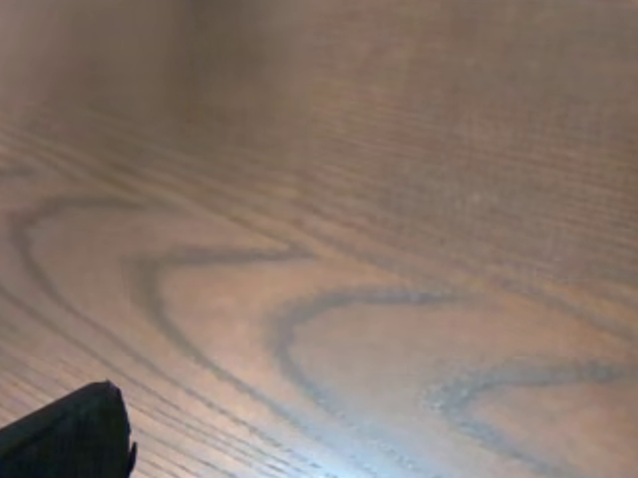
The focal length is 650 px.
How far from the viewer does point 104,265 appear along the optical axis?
40.5cm

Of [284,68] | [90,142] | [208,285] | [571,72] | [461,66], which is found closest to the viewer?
[571,72]

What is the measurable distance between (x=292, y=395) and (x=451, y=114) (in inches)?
6.43

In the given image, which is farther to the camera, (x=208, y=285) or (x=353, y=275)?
(x=208, y=285)

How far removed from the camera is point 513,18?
13.17 inches

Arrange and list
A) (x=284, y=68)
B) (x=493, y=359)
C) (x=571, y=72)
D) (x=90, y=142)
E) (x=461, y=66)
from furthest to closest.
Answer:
1. (x=90, y=142)
2. (x=284, y=68)
3. (x=461, y=66)
4. (x=571, y=72)
5. (x=493, y=359)

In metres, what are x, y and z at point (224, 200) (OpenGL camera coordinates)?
(-0.051, 0.023, -0.381)

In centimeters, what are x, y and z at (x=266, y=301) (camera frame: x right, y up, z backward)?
(-2.5, -3.2, -34.8)

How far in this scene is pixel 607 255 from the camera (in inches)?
10.83

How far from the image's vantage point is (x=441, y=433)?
0.938 ft

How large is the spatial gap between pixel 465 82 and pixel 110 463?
0.28 meters

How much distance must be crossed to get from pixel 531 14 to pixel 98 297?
0.29 metres

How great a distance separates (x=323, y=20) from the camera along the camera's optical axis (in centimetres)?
39.2

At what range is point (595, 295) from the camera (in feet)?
0.90

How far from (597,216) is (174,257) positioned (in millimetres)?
231

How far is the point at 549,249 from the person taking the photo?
28.8 cm

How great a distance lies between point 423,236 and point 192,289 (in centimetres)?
13.3

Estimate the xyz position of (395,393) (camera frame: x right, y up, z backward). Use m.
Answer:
(0.036, -0.071, -0.301)

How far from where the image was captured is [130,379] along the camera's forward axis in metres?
0.37

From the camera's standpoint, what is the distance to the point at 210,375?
0.35m

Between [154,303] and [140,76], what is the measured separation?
0.16 meters

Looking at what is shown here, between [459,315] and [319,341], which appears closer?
[459,315]

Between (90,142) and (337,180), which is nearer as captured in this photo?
(337,180)
